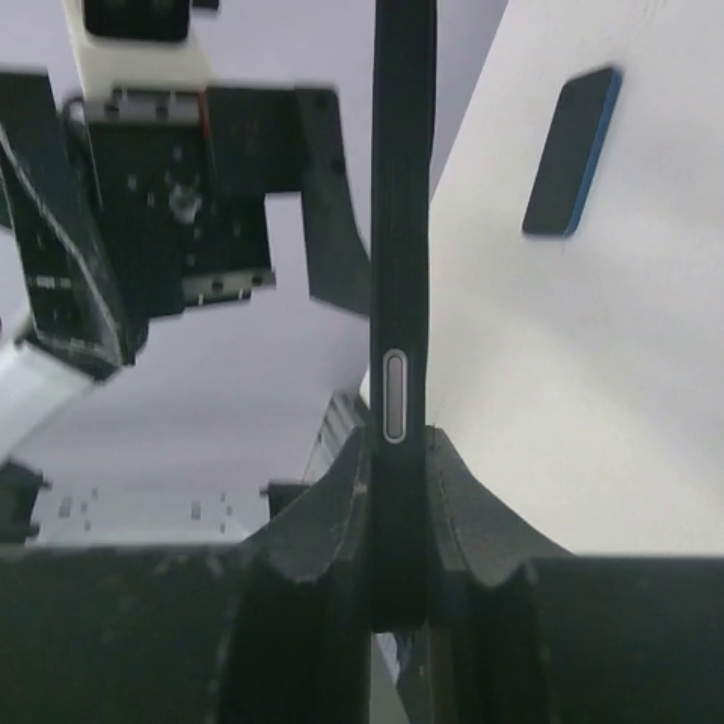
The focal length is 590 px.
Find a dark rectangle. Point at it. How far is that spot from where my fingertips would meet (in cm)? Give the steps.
Where the fingertips would meet: pixel (401, 439), depth ≈ 14.9 cm
Dark rectangle: pixel (589, 97), depth ≈ 49.6 cm
Forward = object depth − fingertip depth = 49.6 − 14.9 = 34.7 cm
Right of the fingertips ≈ 15.6 cm
Down from the fingertips ≈ -24.9 cm
Total distance = √(forward² + right² + down²) = √(34.7² + 15.6² + (-24.9)²) = 45.5 cm
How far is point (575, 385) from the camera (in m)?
0.45
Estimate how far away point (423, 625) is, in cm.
11.6
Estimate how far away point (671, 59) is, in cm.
43.4
